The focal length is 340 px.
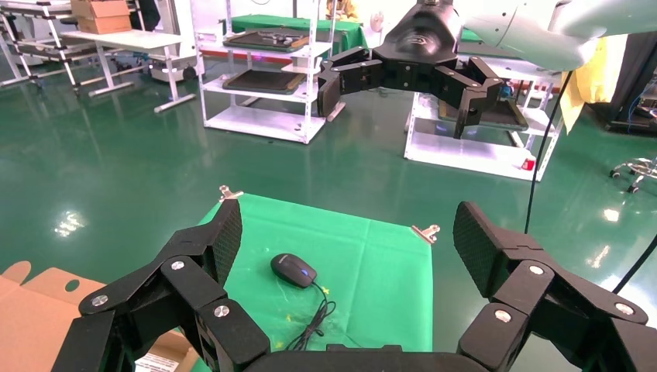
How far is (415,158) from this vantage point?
2439 mm

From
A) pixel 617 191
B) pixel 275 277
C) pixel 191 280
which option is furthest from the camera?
pixel 617 191

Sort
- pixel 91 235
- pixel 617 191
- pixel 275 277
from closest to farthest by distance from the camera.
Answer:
1. pixel 275 277
2. pixel 91 235
3. pixel 617 191

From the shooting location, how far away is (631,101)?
2.954 meters

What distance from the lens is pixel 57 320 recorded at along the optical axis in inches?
23.87

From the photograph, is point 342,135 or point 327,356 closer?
point 327,356

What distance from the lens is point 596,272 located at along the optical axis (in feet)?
5.154

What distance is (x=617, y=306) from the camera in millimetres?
91

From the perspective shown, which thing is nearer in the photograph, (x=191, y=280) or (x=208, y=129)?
(x=191, y=280)

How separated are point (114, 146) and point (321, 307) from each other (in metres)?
2.378

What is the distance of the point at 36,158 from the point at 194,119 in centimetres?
108.8

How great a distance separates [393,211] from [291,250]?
4.119ft

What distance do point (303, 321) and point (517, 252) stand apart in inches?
22.98

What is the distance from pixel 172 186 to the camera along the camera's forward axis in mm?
2040

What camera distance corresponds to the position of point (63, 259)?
152.1 centimetres

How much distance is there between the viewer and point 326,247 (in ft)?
2.658

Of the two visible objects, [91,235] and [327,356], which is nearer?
[327,356]

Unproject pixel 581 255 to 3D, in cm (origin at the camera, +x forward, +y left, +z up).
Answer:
(166.4, -125.6, -32.6)

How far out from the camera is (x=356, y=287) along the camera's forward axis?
0.715 m

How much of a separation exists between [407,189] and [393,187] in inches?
3.51

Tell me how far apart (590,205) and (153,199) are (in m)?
2.596

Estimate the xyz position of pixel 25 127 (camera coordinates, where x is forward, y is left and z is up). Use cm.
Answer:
(256.1, 233.2, 47.9)

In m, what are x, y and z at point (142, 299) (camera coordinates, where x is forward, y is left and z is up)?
(0.098, 0.055, -0.032)
